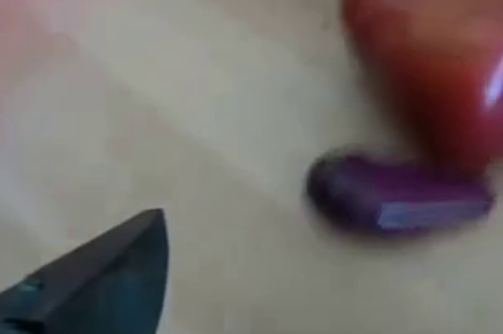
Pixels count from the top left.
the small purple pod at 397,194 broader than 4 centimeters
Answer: No
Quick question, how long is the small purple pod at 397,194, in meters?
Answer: Somewhere around 0.056 meters.
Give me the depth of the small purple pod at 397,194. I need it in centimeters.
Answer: The depth is 15.6 centimeters.
